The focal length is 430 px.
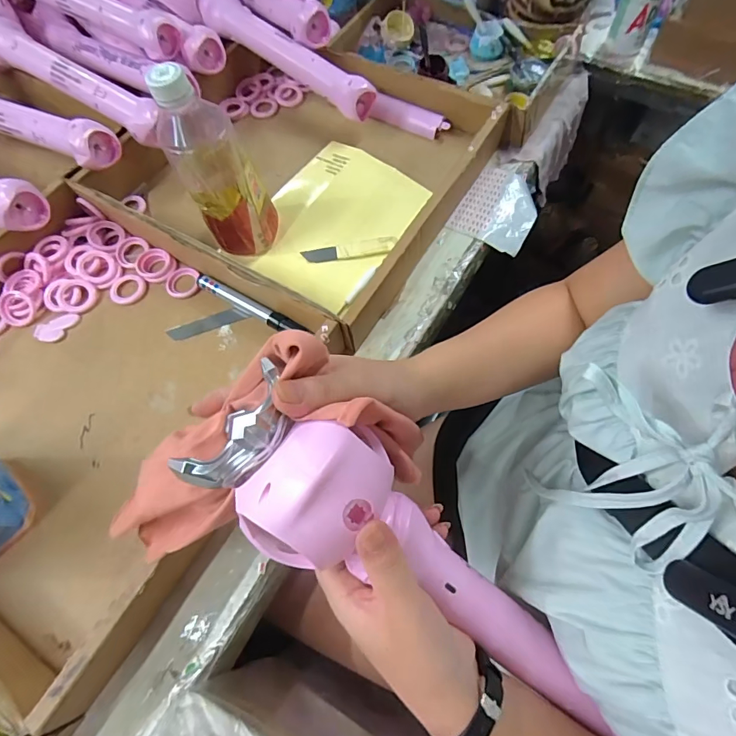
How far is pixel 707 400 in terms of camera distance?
204mm

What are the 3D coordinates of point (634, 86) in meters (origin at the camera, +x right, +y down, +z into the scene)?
(0.380, -0.400, 0.578)

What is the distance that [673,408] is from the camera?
0.222 metres

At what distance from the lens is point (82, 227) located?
49.7 centimetres

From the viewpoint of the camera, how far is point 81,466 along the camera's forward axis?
41.1 centimetres

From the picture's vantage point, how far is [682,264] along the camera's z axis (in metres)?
0.218

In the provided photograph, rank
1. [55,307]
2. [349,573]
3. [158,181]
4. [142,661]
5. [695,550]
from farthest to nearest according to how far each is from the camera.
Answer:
1. [158,181]
2. [55,307]
3. [142,661]
4. [349,573]
5. [695,550]

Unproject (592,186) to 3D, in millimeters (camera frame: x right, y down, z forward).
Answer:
(450, -363, 825)

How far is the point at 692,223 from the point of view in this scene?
216 millimetres

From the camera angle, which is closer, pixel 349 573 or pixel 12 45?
pixel 349 573

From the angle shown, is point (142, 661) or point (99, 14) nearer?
point (142, 661)

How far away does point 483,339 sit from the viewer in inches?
13.44

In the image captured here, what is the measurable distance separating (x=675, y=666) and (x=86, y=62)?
791 mm

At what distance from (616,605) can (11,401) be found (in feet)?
1.740

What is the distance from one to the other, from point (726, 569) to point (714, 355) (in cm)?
9.6

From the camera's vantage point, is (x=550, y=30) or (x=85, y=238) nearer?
(x=85, y=238)

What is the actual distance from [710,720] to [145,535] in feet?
1.088

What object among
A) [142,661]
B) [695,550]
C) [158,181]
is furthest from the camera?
[158,181]

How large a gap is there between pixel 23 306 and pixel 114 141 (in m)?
0.202

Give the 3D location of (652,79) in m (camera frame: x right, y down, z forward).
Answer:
(0.394, -0.398, 0.561)

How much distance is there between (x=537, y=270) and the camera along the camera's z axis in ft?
2.990

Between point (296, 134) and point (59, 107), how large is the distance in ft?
1.048

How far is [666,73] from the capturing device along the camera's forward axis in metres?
0.575
